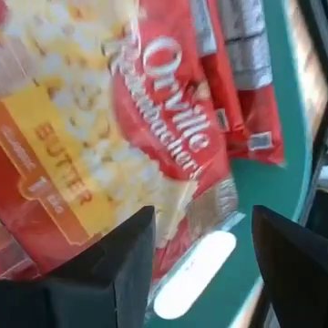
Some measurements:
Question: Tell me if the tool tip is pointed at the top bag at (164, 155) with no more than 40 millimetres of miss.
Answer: yes

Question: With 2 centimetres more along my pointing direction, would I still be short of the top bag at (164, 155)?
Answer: yes

